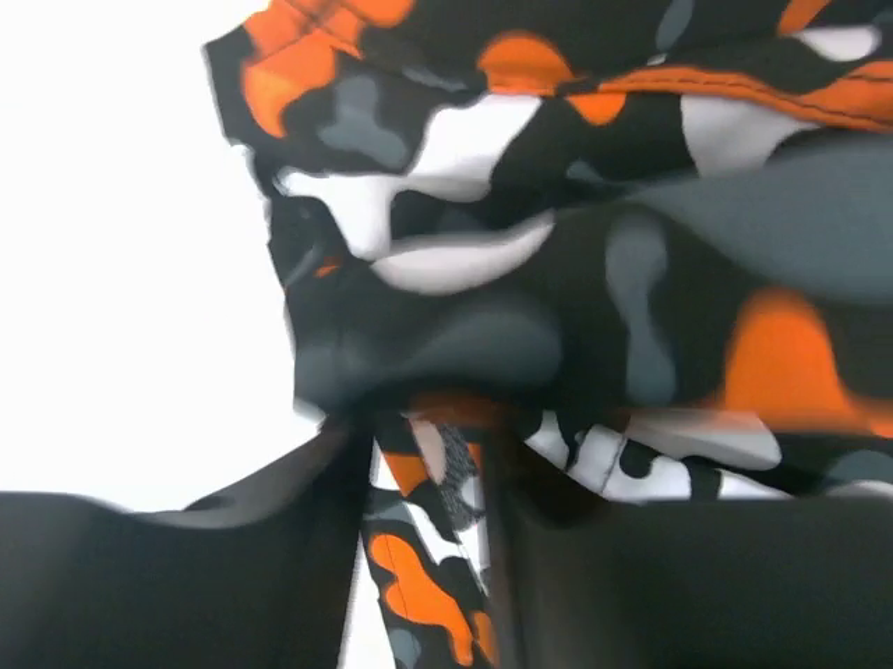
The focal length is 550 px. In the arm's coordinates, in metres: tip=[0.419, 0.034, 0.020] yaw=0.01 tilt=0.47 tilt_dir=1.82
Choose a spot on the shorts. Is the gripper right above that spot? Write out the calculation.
Shorts: at (586, 265)
Spot straight below the gripper: (424, 400)
Offset right in the picture ≈ 0.038 m
Offset up in the picture ≈ 0.043 m
Picture right, in the arm's axes = (cos(yaw), sin(yaw)) = (cos(0.01), sin(0.01)) = (1.000, 0.010)
Picture up, in the arm's axes = (-sin(yaw), cos(yaw)) = (-0.010, 1.000)
Move = offset right * picture right + offset up * picture up = 0.038 * (1.000, 0.010) + 0.043 * (-0.010, 1.000) = (0.038, 0.043) m
Target = tip + move = (0.419, 0.034) + (0.038, 0.043) = (0.457, 0.077) m
Distance to move = sqrt(0.038^2 + 0.043^2) = 0.057 m
Lined up (within 0.02 m)? 0.057 >= 0.02, so no
